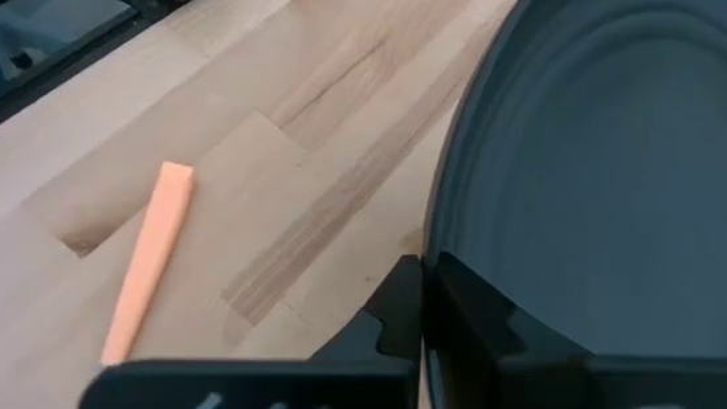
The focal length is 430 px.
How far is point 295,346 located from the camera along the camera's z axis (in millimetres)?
233

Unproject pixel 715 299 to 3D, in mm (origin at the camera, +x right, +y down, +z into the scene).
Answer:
(136, 37, 159)

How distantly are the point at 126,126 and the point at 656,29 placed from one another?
263 mm

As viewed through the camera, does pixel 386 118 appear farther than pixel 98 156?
Yes

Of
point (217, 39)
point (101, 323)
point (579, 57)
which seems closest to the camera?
point (579, 57)

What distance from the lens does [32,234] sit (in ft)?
0.74

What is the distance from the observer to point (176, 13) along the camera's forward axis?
0.28 m

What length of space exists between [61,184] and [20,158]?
0.087 feet

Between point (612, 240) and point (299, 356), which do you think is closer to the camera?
point (612, 240)

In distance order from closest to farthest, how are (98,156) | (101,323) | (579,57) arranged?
(579,57), (101,323), (98,156)

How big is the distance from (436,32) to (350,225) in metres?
0.17

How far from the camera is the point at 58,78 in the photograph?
10.00 inches

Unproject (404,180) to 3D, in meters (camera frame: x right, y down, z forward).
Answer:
(0.027, -0.016, 0.277)

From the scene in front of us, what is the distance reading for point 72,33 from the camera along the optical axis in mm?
275

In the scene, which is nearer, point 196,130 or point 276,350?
point 276,350

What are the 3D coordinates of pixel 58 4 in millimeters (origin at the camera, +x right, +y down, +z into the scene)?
(-201, -132, 284)

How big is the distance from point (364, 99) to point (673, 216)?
0.639 ft

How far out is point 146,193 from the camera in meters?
0.24

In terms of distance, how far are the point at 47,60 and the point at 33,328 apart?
0.15 metres

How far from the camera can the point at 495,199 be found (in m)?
0.12

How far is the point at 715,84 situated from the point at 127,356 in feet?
0.92

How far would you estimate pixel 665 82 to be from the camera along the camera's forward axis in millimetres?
139

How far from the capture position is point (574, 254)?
135 millimetres
